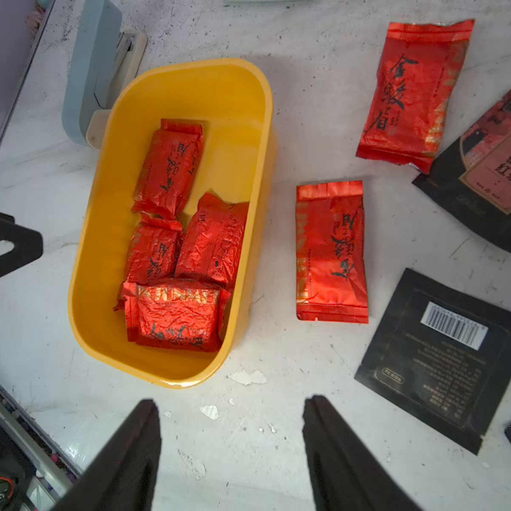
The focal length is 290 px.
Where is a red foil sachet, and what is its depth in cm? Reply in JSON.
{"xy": [332, 288], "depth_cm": 22.4}
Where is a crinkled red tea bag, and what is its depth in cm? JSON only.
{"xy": [176, 146], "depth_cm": 28.9}
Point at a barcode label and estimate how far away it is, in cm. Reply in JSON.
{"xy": [446, 322], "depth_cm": 20.1}
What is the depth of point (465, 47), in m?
0.199
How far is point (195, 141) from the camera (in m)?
0.285
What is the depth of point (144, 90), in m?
0.277
